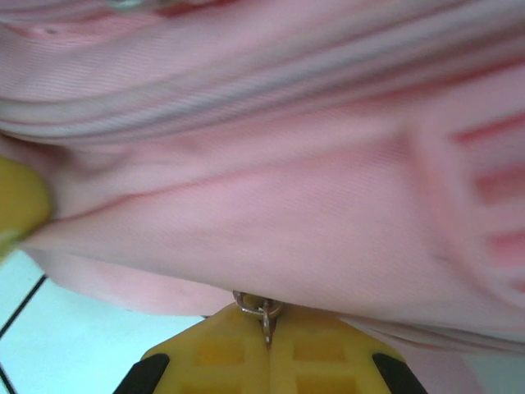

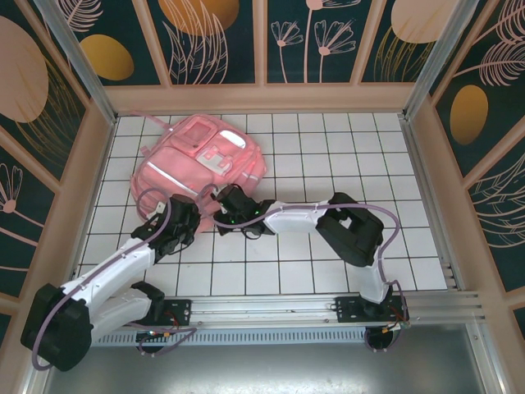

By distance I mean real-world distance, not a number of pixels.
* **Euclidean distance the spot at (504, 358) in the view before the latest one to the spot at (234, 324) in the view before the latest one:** 9 centimetres
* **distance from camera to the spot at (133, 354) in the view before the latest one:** 14 centimetres
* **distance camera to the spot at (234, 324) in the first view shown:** 8 centimetres
